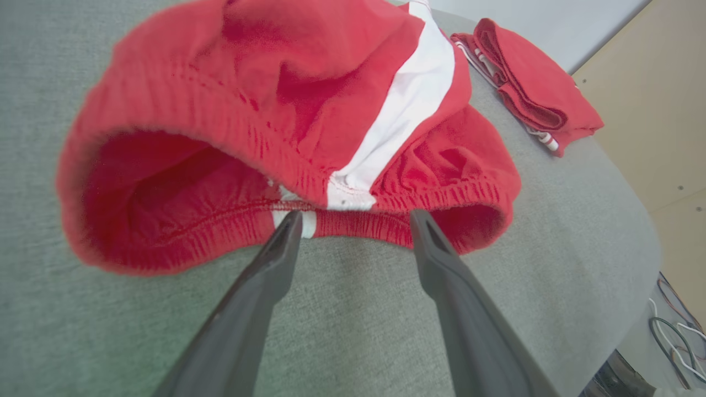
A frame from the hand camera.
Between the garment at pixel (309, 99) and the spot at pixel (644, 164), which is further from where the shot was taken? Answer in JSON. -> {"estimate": "spot at pixel (644, 164)"}
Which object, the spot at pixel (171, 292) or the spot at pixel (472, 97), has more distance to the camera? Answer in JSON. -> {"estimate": "spot at pixel (472, 97)"}
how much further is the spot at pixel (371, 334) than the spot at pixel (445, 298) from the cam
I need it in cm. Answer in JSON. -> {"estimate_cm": 5.3}
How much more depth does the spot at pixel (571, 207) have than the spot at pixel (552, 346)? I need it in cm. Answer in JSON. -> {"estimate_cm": 7.8}
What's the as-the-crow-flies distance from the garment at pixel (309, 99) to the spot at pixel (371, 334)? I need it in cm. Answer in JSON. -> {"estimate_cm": 11.0}
